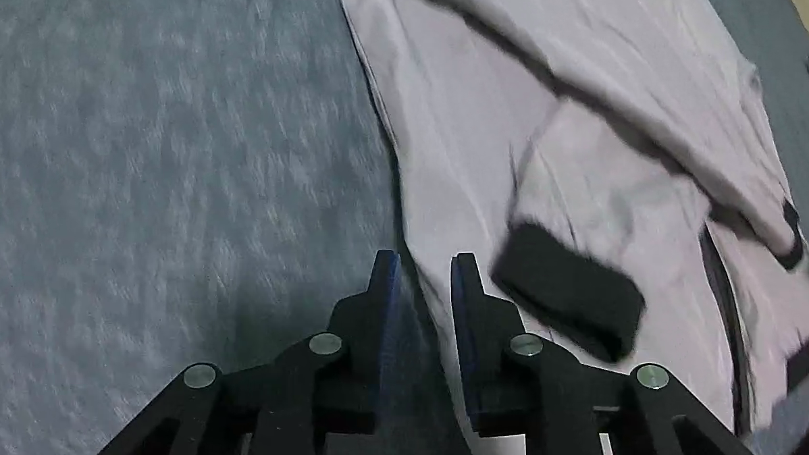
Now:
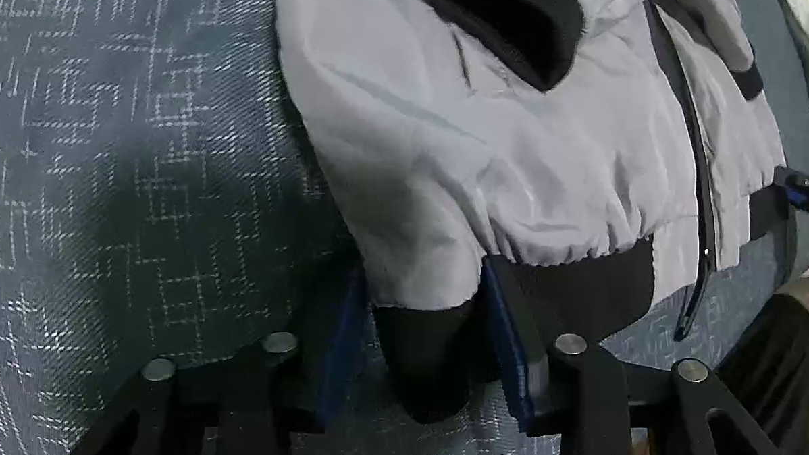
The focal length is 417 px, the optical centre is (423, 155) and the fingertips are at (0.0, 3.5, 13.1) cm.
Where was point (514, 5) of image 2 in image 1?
[596, 328]
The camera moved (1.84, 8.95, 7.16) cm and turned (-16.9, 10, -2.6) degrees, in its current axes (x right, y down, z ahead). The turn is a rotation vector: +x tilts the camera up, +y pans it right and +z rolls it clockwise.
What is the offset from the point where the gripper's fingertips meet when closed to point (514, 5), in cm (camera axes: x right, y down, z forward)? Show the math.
Same point in image 1: (596, 328)
Lens distortion: too large to triangulate
Depth by eye ≈ 13.7 cm
Right of the camera ≈ 3.2 cm
Down from the camera ≈ -5.3 cm
From the fingertips = (right, down, depth) - fingertips = (3.2, -5.3, 13.7) - (0.0, 3.5, 13.1) = (3.2, -8.8, 0.6) cm
Would the fingertips close on that exact spot? no
